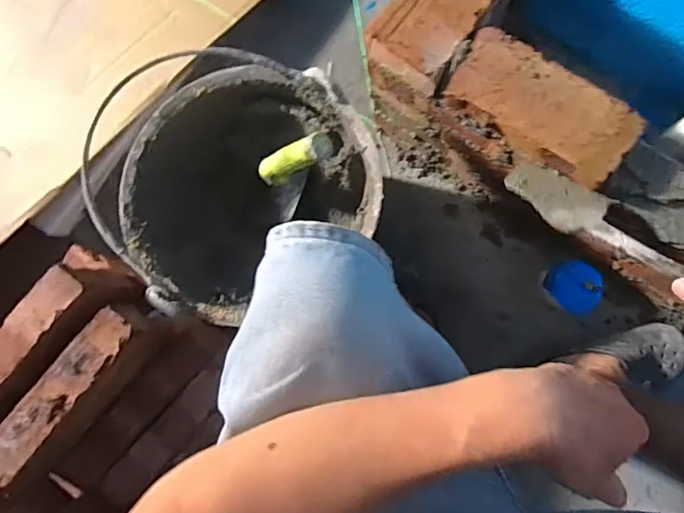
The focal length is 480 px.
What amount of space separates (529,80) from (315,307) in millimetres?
387

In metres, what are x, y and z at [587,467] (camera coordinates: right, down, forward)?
(0.156, 0.133, 0.299)

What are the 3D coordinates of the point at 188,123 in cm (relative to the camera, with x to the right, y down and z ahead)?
(-19.5, -17.6, 65.0)

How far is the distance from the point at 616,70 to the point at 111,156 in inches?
33.28

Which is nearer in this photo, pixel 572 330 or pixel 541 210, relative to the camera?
pixel 541 210

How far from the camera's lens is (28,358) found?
1.833ft

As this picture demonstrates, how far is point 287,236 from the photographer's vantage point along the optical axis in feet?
1.22

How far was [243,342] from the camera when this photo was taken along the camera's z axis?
0.37 metres

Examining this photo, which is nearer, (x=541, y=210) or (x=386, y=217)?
(x=541, y=210)

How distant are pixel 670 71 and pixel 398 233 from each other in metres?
0.51

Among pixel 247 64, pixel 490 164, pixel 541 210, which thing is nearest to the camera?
pixel 541 210

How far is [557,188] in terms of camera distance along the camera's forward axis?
0.54 metres

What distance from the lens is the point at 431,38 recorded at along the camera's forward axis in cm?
54.9

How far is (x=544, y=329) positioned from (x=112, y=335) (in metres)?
0.61

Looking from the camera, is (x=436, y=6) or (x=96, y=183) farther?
(x=96, y=183)

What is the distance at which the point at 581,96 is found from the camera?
1.699 feet

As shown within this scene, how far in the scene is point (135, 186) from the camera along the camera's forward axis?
2.100 feet

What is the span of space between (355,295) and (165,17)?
0.73 m

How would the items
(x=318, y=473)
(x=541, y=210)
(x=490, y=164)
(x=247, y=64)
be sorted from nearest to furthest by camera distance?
(x=318, y=473), (x=541, y=210), (x=247, y=64), (x=490, y=164)

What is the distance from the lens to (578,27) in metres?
0.76

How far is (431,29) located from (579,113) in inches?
7.98

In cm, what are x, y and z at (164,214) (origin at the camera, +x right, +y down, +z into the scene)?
(-22.1, -5.7, 65.5)

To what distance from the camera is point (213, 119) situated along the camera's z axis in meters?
0.66
